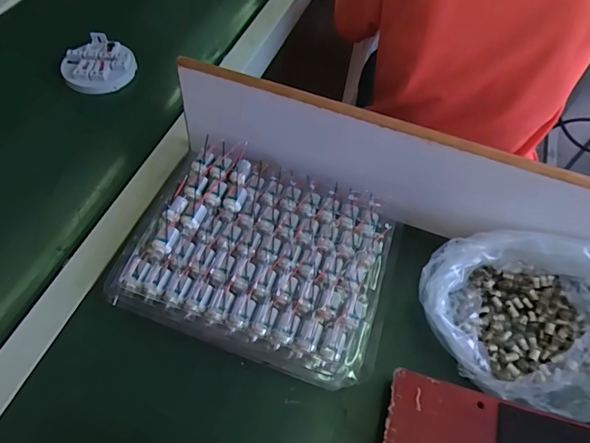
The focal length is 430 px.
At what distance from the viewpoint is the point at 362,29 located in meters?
0.717

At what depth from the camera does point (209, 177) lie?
1.548 ft

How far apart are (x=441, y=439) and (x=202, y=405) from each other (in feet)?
0.847

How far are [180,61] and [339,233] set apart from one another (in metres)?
0.244

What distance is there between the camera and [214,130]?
490 millimetres

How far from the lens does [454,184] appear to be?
491 mm

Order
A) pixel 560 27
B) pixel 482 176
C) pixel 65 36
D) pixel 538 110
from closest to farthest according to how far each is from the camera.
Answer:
pixel 482 176 < pixel 560 27 < pixel 538 110 < pixel 65 36

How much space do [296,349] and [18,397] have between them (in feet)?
0.834

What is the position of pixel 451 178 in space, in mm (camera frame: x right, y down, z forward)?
(177, -50, 492)

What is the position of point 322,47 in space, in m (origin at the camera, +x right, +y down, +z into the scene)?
(0.090, -0.569, 1.391)

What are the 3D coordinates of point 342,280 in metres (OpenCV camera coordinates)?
(0.046, 0.058, 0.426)

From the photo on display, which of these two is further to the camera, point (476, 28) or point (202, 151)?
point (476, 28)

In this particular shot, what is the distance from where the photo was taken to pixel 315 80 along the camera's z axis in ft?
4.782

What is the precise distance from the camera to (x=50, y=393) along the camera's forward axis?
15.55 inches

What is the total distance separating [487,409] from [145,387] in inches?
12.87

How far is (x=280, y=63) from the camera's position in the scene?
1.395 metres

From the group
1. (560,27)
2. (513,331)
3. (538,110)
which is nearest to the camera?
(513,331)

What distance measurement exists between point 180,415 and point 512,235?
0.393 meters

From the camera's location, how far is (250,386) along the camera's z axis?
0.519 metres

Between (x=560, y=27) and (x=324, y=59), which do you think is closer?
(x=560, y=27)

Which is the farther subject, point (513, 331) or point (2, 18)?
point (2, 18)

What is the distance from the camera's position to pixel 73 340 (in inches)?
16.47

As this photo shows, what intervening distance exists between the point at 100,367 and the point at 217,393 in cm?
13.8
